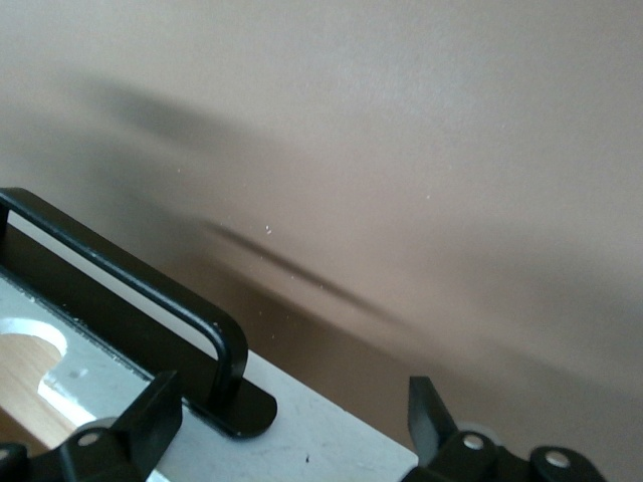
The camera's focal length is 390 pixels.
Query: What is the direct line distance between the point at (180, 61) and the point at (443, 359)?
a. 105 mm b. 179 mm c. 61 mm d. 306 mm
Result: d
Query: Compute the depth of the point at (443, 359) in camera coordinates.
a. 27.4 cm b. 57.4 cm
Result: a
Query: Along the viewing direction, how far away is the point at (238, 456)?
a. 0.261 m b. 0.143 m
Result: b
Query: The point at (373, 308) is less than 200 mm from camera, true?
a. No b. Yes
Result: a
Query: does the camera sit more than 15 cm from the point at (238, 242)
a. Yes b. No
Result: a
